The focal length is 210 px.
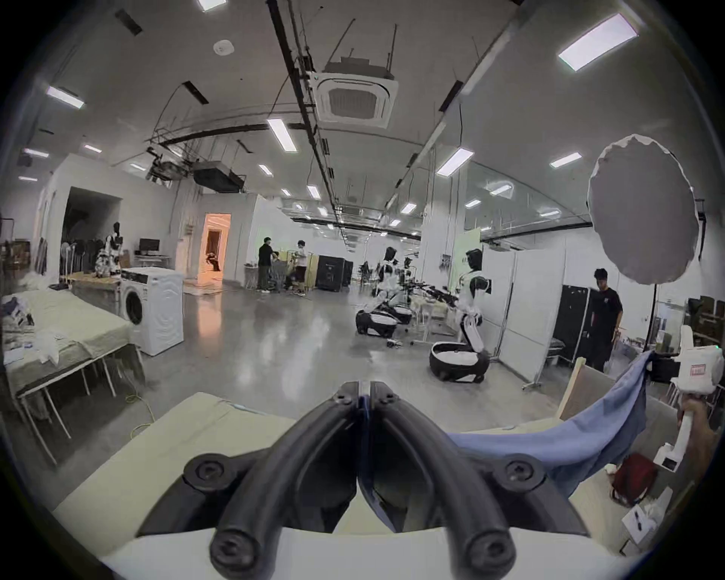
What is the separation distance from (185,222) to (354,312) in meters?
6.259

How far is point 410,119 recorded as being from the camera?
4.261 metres

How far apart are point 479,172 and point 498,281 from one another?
16.423 feet

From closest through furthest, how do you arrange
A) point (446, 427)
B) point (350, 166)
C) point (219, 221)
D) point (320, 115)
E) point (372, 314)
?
point (446, 427) → point (320, 115) → point (372, 314) → point (219, 221) → point (350, 166)

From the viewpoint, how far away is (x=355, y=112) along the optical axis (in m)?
2.255

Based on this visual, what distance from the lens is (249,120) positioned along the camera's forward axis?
13.452ft

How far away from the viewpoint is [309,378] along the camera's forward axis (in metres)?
1.994

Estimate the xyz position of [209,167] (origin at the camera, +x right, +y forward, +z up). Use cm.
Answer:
(-414.0, 420.6, 334.5)

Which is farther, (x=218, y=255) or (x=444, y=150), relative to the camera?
(x=218, y=255)

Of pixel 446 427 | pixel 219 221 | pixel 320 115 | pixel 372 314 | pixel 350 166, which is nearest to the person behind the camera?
pixel 446 427

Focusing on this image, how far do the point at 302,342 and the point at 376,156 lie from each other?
6.486 metres

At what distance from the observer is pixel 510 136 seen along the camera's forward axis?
3.638m

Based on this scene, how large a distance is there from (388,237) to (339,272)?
7.148ft

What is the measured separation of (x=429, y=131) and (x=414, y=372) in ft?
19.136

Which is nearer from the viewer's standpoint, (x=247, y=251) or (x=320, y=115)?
(x=320, y=115)

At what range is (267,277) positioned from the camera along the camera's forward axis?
6.102m

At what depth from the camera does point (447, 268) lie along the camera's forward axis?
5.561m

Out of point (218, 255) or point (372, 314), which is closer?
point (372, 314)

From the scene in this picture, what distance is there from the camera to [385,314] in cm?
379.2

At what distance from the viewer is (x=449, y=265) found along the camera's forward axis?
5.465 m

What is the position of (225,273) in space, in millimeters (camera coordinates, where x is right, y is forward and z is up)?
(-4428, 6024, 561)

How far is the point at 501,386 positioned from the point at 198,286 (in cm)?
735.3

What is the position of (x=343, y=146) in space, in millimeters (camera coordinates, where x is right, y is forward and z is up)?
(-639, 6069, 4781)
